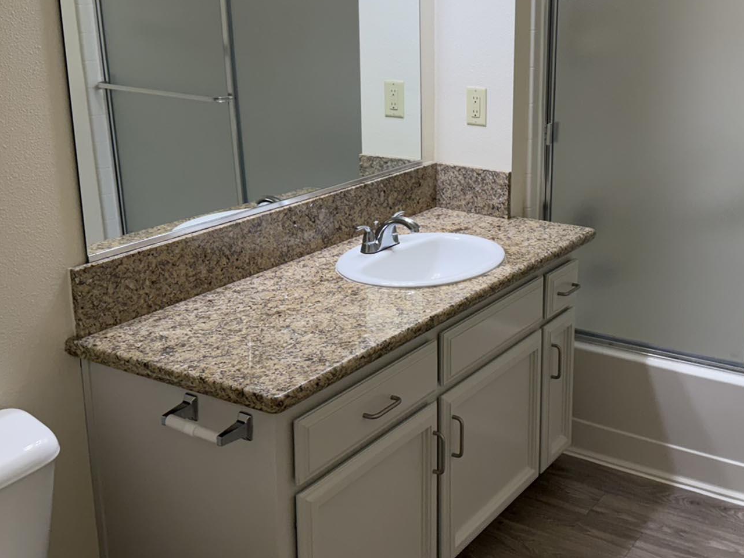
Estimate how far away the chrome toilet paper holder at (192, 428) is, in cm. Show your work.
Edge pixels: (167, 410), (251, 440)
Actual span ≈ 16.7 cm
Span in pixels = sqrt((251 - 167)^2 + (440 - 410)^2) = 89 px
Focal length ≈ 940 px
Depth = focal length * actual span / span in pixels = 940 * 16.7 / 89 = 176.4 cm
